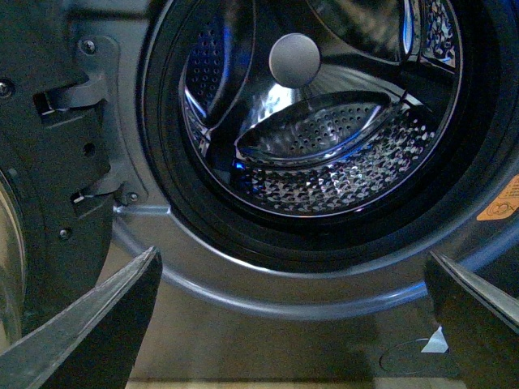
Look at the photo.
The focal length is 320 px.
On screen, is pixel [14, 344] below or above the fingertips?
below
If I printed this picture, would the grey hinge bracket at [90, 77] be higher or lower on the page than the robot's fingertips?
higher
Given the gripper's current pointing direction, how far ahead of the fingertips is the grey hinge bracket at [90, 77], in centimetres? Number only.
20.5
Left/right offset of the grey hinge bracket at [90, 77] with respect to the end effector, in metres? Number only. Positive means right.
-0.151
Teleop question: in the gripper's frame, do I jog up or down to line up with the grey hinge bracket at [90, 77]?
up
